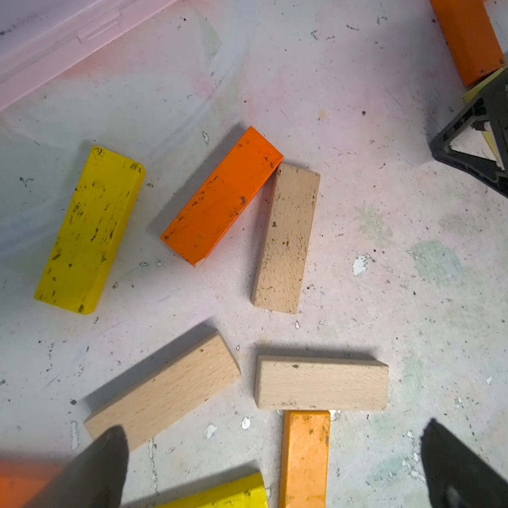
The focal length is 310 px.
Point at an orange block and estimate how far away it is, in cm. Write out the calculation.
Position in the image: (196, 231)
Edges: (178, 253), (268, 142)
Size in the image = sqrt((268 - 178)^2 + (253 - 142)^2) = 143 px
Actual size: about 8.6 cm
Depth = focal length * actual size / size in the image = 310 * 8.6 / 143 = 18.6 cm
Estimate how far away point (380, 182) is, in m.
0.23
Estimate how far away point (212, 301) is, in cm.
20.4
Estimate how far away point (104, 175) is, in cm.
18.1
